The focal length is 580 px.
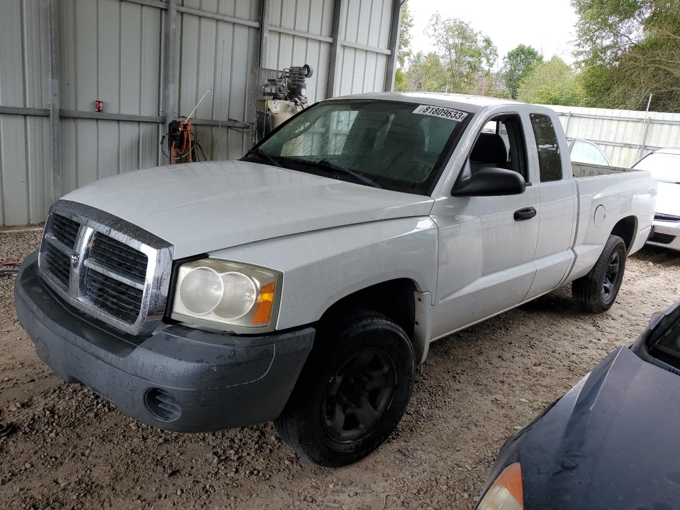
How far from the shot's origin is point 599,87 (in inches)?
1139

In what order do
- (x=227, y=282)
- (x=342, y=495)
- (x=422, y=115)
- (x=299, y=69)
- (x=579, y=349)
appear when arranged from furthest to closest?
(x=299, y=69) > (x=579, y=349) > (x=422, y=115) > (x=342, y=495) > (x=227, y=282)

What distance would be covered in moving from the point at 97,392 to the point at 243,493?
2.60ft

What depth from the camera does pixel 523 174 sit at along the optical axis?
3865 millimetres

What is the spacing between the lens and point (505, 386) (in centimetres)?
386

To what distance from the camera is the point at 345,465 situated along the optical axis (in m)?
2.79

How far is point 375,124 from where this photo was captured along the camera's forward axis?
3614 millimetres

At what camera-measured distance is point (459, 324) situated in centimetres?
344

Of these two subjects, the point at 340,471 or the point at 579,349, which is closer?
the point at 340,471

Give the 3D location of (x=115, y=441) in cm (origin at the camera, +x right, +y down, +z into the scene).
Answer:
(-111, 92, 286)

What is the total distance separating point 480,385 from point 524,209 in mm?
1190

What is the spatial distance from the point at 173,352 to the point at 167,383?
11 cm

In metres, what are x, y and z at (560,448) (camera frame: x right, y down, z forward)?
(0.65, 0.57, 1.69)

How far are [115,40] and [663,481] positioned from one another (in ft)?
24.8

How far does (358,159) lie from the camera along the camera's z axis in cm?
341

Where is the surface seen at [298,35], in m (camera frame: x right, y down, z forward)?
(-0.67, -3.54, 9.31)

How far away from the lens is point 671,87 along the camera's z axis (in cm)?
2649

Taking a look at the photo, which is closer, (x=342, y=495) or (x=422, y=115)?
(x=342, y=495)

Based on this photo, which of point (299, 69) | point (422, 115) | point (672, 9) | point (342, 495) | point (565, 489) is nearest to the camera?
point (565, 489)

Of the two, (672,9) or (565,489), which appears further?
(672,9)

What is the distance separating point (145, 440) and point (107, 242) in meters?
1.10

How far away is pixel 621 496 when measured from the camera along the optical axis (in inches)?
58.3

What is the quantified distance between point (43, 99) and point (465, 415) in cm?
604
